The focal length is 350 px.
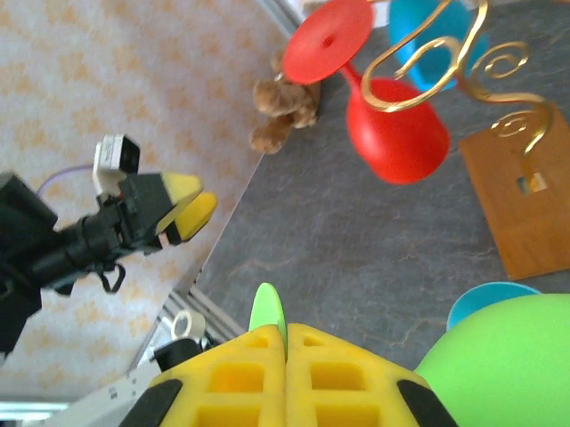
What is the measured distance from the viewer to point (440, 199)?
0.510 meters

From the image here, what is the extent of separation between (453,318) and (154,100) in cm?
68.6

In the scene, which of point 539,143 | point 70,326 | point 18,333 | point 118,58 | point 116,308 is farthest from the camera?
point 116,308

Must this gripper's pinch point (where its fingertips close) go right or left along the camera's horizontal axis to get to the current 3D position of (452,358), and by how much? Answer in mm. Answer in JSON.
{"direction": "right", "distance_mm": 59}

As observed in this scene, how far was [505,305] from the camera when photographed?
14.0 centimetres

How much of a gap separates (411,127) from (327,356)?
266 millimetres

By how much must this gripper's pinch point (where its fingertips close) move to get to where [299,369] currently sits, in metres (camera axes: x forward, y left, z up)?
(-0.026, -0.002, 0.004)

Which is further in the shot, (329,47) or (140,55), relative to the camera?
(140,55)

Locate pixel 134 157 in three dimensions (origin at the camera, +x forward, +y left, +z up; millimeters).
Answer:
(393, 175, 60)

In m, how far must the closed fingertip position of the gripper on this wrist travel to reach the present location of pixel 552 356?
0.089

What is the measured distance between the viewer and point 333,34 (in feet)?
0.813

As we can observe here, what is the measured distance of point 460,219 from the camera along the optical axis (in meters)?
0.480

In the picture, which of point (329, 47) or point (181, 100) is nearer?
point (329, 47)

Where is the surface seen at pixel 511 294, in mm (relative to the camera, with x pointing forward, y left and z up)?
(275, -178, -67)

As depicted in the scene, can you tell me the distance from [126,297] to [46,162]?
1.089ft

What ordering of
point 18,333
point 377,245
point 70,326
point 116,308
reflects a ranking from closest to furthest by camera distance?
point 18,333
point 377,245
point 70,326
point 116,308

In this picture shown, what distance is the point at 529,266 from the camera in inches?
15.30

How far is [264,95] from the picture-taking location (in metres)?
0.630

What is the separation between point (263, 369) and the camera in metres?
0.070

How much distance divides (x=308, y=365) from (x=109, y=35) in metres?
0.760

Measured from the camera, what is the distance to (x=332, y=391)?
61mm

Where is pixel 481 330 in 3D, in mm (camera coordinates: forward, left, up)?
(130, -73, -45)

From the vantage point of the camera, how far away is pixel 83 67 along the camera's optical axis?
631 millimetres

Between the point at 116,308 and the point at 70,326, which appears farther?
the point at 116,308

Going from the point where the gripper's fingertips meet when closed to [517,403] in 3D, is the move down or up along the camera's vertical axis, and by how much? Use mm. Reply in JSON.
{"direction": "down", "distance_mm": 25}

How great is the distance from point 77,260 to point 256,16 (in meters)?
0.720

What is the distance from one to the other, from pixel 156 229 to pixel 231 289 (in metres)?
0.410
